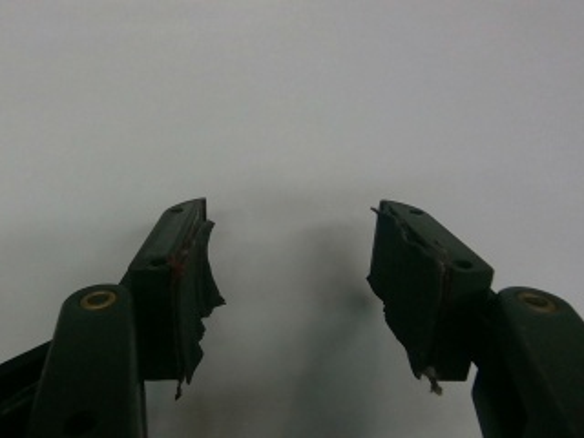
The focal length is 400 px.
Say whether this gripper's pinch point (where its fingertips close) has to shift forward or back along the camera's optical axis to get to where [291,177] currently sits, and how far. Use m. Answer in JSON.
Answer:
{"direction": "forward", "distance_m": 0.027}

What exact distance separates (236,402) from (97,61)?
5.53 inches

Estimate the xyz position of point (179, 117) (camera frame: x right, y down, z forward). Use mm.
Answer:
(-43, -38, 147)

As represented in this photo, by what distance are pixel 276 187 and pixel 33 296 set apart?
0.277 ft

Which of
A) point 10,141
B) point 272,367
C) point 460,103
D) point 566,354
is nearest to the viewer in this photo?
point 566,354

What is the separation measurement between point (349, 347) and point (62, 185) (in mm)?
109

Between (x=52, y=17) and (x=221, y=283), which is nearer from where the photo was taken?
(x=221, y=283)

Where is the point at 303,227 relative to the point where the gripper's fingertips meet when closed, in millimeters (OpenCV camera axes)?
(5, -5, 20)

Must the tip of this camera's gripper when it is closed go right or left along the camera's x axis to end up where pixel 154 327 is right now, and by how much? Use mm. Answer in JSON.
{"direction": "left", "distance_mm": 25}

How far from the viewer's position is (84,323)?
0.06m

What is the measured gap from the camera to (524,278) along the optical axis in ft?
0.44

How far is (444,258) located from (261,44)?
0.426 feet

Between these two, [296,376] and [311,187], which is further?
[311,187]

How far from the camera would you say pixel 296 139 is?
0.15 metres

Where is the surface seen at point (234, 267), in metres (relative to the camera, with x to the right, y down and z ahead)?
(-0.019, 0.015, 0.125)

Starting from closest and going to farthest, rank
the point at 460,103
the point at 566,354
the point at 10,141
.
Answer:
the point at 566,354
the point at 10,141
the point at 460,103

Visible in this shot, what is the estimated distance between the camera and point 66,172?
0.13 meters

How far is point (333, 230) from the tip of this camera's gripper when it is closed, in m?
0.03

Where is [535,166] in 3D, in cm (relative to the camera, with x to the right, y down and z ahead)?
(8.8, -1.9, 15.2)

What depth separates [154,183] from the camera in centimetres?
13.4

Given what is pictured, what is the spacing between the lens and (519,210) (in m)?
0.14

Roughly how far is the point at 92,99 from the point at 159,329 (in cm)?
11.3

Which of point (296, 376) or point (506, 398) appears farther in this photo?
point (296, 376)

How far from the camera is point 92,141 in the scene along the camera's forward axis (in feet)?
0.46

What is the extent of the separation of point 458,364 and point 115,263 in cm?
9.8

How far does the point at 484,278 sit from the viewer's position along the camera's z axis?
72 millimetres

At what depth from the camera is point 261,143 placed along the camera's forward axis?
14.6cm
